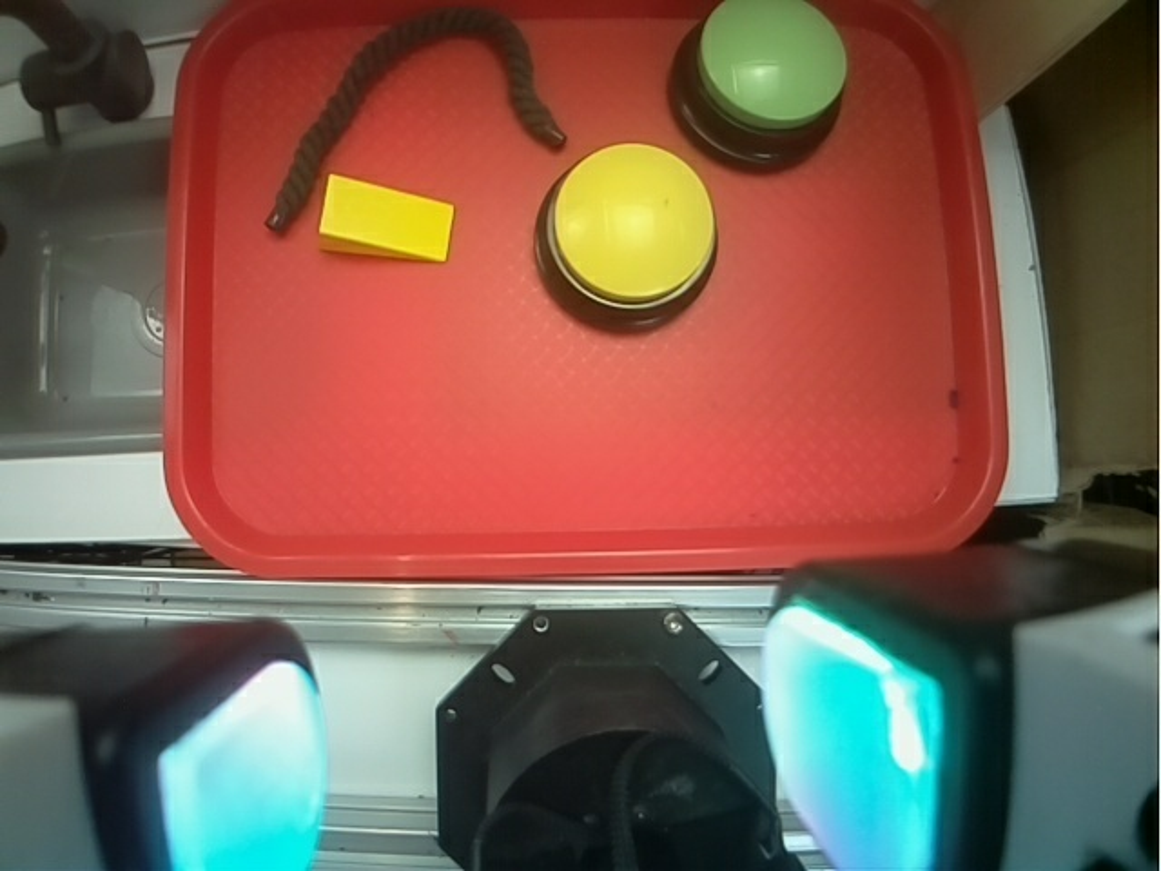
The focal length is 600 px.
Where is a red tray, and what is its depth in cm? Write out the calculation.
Position in the image: (546, 492)
Endpoints: (167, 289), (996, 289)
Span in the image = 996 - 167 = 829 px
True span: about 40.7 cm
Distance = focal length * true span / span in the image = 600 * 40.7 / 829 = 29.5 cm
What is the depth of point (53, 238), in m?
0.34
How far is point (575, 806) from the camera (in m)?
0.20
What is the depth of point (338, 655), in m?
0.28
